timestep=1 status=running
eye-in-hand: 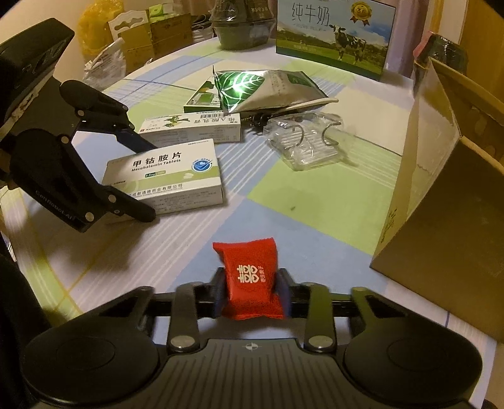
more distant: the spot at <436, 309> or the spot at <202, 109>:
The spot at <202, 109>
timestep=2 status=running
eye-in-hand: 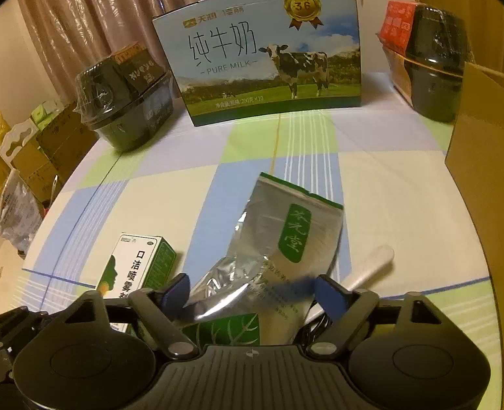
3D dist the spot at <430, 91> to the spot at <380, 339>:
13 inches
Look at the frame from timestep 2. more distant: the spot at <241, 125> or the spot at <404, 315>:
The spot at <241, 125>
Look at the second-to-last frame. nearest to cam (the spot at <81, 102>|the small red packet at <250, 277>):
The small red packet at <250, 277>
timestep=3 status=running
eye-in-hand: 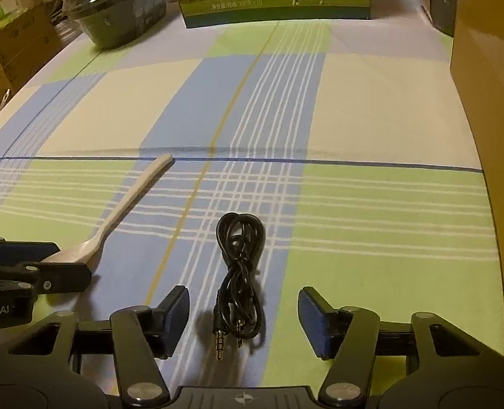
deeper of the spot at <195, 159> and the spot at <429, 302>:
The spot at <195, 159>
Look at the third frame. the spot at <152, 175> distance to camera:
10 inches
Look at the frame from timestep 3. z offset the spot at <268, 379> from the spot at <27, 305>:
1 inch
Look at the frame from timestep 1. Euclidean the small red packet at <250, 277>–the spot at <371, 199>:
6 inches
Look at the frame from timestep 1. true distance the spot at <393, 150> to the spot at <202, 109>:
10 inches
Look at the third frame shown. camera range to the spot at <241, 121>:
11 inches
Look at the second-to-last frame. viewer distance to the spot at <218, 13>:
9 inches
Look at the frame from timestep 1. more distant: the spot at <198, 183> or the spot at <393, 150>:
The spot at <393, 150>
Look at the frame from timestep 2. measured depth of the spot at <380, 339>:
2 inches
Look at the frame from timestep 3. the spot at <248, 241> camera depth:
7 inches
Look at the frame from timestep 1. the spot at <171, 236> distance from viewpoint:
8 inches
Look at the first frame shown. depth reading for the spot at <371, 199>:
8 inches
